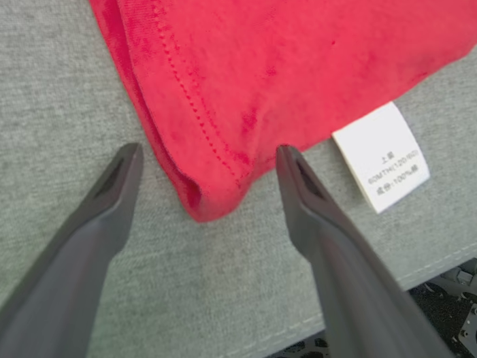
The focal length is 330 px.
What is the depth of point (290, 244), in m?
0.117
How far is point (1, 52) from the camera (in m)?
0.091
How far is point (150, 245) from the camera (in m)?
0.102
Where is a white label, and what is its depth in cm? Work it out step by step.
Pixel: (382, 156)
Endpoints: (362, 118), (405, 196)
Span in pixels = √((405 − 362)² + (196 − 118)²) = 89 px
True span ≈ 3.1 cm
Distance = focal length × true span / span in pixels = 330 × 3.1 / 89 = 11.5 cm
